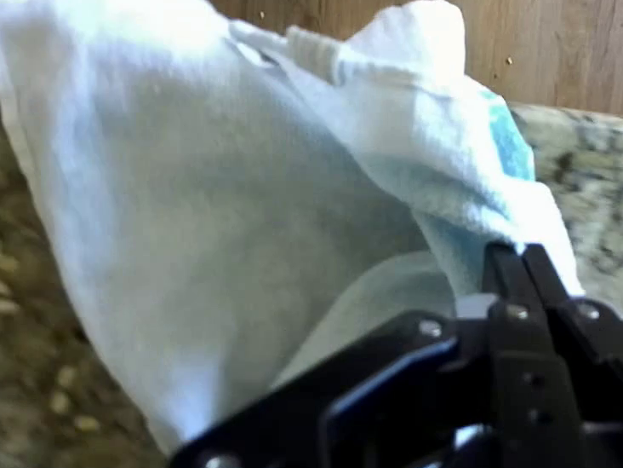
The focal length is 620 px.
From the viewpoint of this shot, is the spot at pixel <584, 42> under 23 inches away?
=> nope
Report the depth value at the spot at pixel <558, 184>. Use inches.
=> 9.4
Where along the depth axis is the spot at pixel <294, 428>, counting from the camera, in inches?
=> 3.7
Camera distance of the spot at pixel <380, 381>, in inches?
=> 4.1
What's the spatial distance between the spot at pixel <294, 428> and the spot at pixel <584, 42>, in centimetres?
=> 114.9
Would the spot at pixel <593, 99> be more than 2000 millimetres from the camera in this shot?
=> nope
